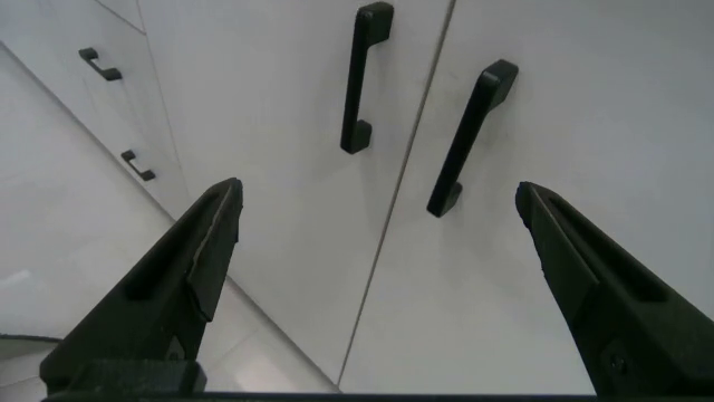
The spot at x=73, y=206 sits 95.3cm from the camera.
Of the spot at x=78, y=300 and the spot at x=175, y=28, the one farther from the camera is the spot at x=78, y=300.
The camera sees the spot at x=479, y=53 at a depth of 19.9cm.
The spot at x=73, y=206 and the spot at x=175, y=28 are 79.6cm apart.
